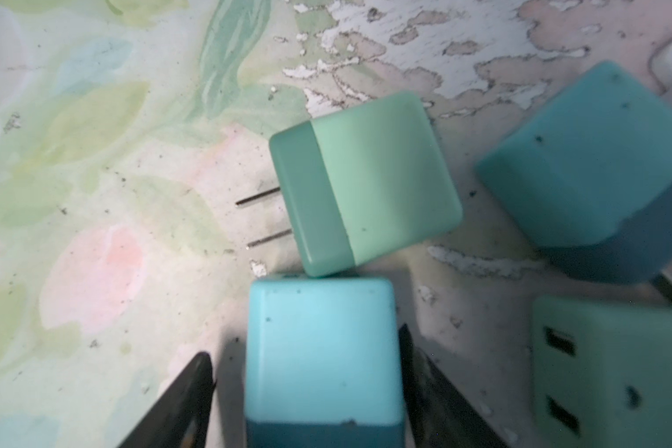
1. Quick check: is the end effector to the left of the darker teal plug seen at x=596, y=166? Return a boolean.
True
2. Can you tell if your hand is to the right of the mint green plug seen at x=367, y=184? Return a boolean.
False
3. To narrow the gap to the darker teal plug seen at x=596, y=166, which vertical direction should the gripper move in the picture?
Up.
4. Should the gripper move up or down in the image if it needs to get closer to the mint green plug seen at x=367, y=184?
Up.
